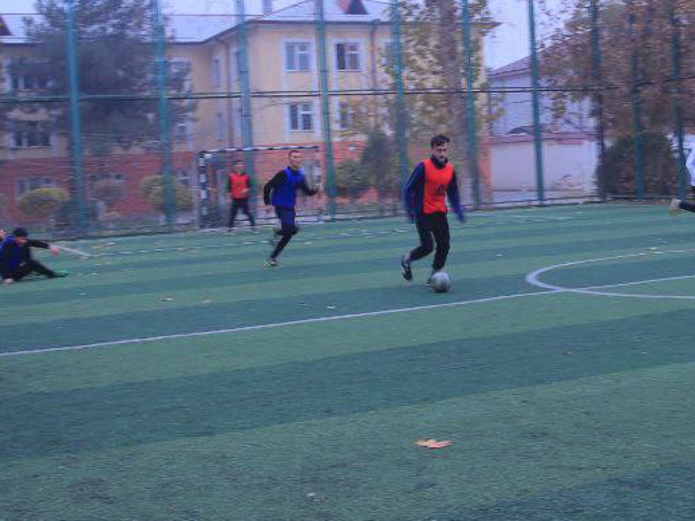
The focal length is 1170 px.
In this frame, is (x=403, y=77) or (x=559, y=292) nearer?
(x=559, y=292)

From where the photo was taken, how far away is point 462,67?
104ft

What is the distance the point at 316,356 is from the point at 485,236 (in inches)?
532

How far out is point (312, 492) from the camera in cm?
589

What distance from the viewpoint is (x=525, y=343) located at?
32.2 feet

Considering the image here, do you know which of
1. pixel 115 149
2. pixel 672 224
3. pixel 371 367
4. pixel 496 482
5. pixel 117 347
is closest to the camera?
pixel 496 482

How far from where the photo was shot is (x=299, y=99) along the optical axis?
3037 centimetres

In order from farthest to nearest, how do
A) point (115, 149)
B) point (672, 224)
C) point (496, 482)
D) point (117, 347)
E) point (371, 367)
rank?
point (115, 149) > point (672, 224) > point (117, 347) > point (371, 367) > point (496, 482)

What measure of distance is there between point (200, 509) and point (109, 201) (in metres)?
24.1

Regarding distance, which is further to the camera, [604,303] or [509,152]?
[509,152]

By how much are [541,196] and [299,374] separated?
24.6 metres

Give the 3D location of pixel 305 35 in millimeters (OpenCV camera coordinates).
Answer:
(-1056, -5884, 30689)

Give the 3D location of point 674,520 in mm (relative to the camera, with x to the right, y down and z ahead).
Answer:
(1425, 1134, 5027)

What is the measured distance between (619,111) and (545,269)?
58.5 ft

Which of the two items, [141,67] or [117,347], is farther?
[141,67]

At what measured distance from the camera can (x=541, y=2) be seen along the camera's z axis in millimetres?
32757

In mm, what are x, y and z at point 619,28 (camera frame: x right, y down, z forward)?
(7558, -6454, 31810)

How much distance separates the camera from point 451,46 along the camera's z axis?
31782mm

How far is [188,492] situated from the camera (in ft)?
19.9

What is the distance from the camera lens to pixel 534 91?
32899 mm

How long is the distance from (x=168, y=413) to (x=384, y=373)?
171 centimetres

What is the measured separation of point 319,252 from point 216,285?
508 cm

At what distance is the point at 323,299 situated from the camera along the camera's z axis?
1400cm
